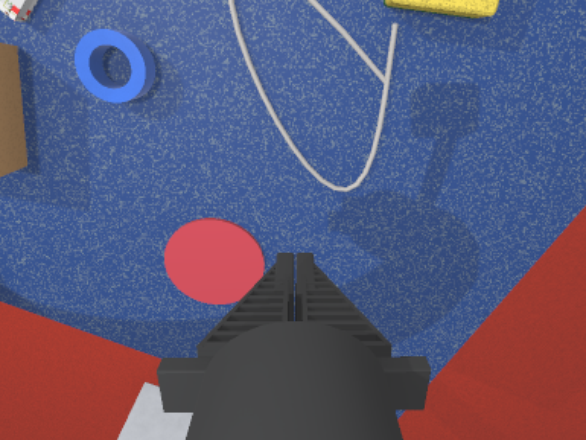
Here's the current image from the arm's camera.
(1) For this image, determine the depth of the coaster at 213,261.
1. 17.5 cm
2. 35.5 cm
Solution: 2
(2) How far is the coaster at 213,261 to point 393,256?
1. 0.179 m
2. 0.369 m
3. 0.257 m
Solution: 1
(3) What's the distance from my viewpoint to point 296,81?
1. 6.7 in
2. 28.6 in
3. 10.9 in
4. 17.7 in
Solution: 3
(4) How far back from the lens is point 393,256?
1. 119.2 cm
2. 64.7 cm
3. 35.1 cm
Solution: 3
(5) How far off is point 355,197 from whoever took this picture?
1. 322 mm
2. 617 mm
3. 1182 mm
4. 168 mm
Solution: 1
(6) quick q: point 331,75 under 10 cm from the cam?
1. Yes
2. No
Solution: 2
